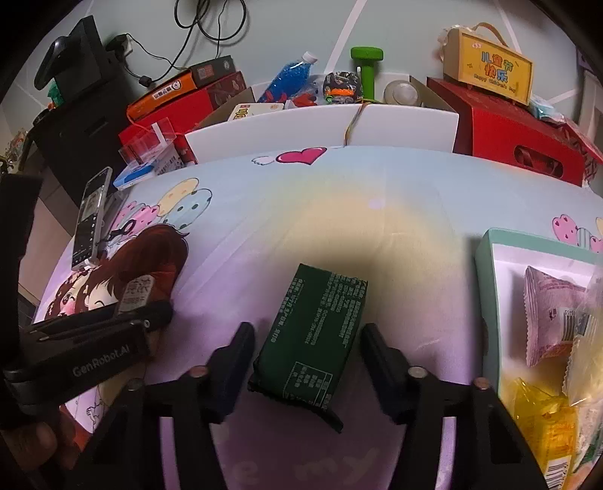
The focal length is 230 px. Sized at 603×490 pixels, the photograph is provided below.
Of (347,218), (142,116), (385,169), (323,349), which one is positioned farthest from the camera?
(142,116)

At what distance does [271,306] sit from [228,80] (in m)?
0.544

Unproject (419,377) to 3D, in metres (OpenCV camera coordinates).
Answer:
(0.041, 0.040, 0.069)

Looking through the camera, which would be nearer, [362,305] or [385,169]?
[362,305]

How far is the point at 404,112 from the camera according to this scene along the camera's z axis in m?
0.222

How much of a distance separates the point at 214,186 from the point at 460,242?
0.813ft

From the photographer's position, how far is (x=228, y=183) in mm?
233

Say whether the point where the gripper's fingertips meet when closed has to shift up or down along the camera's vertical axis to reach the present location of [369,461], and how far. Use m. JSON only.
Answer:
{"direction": "down", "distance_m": 0.062}

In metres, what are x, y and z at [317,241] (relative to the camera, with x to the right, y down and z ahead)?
(0.009, -0.018, 0.166)

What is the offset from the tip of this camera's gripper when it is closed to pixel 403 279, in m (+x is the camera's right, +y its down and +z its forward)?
(0.062, -0.028, 0.009)

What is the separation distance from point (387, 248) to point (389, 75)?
51.0 centimetres

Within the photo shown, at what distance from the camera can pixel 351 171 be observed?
0.210 m

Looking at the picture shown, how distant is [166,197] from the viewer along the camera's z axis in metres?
0.249

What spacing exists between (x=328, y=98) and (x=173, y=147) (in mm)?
352

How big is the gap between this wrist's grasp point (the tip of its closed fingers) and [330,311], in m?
0.025

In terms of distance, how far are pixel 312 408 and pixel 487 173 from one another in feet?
0.937

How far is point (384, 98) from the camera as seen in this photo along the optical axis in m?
0.319

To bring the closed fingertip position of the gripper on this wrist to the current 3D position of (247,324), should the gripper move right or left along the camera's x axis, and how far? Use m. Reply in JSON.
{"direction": "left", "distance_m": 0.031}

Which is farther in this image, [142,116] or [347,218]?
[142,116]

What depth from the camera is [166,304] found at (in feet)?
0.481

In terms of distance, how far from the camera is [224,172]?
249 mm

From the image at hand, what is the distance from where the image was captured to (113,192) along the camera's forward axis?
360mm

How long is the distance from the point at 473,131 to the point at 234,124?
350 mm

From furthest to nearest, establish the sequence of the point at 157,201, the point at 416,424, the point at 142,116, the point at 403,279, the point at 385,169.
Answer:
the point at 142,116, the point at 157,201, the point at 385,169, the point at 403,279, the point at 416,424

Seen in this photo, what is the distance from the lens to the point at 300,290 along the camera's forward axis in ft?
0.398

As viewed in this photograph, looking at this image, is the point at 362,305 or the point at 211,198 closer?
the point at 362,305

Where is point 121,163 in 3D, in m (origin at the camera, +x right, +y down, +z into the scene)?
(-0.491, -0.273, 0.427)
